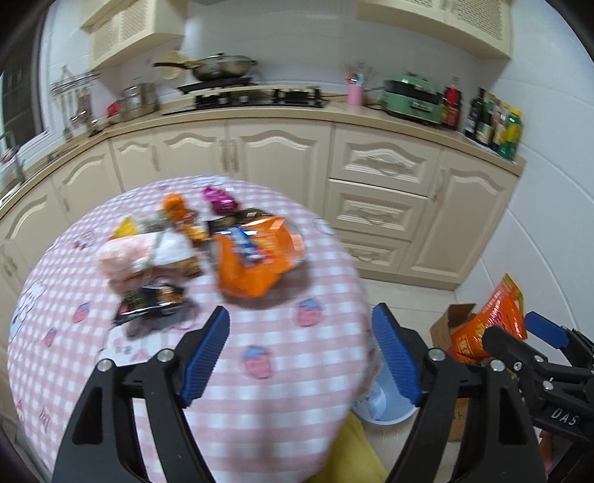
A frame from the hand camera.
| the spot at x=315, y=73 vs the spot at x=313, y=364 closest | spot at x=313, y=364 |
| the spot at x=331, y=291 compared to the spot at x=160, y=100, nearer | spot at x=331, y=291 |
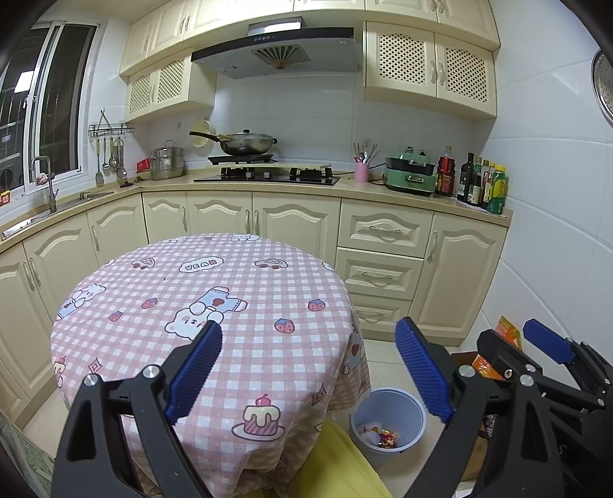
| the spot at x=206, y=240 vs the spot at x=185, y=139 closest | spot at x=206, y=240 |
| the spot at x=357, y=383 compared to the spot at x=473, y=108, nearer | spot at x=357, y=383 |
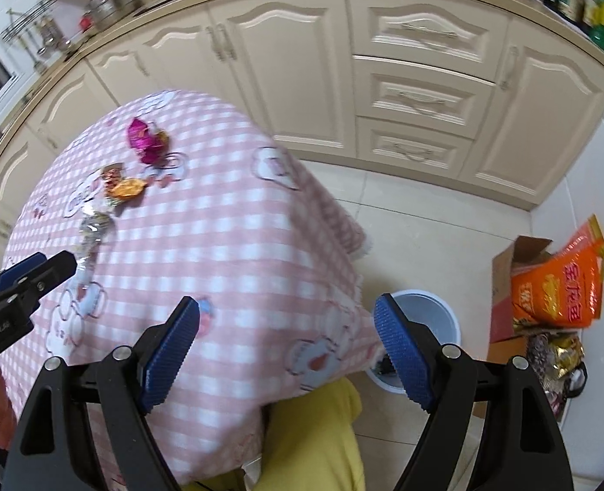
| the spot at x=383, y=179 vs the spot at x=253, y=323 closest | spot at x=253, y=323 |
| the spot at x=163, y=368 compared to the spot at x=236, y=246, nearer | spot at x=163, y=368 |
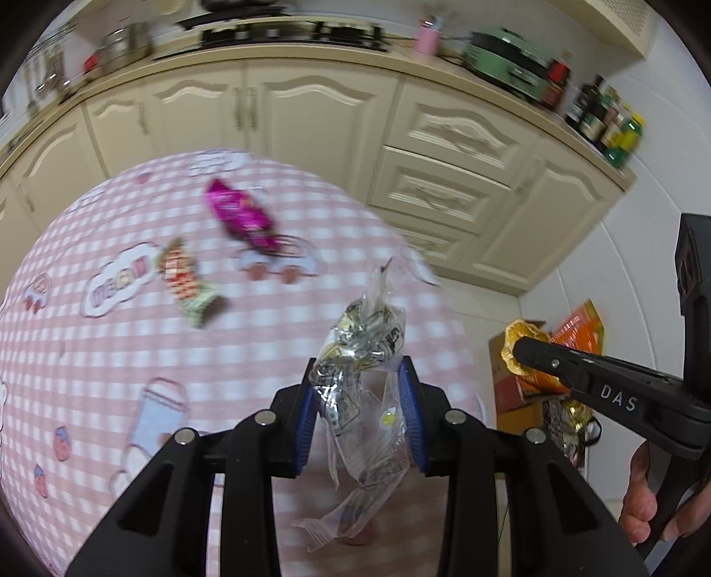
| the spot at x=201, y=337 vs the spot at x=402, y=168 closest | spot at x=201, y=337 |
| the spot at x=149, y=261 compared to the spot at x=433, y=469, nearer | spot at x=433, y=469 |
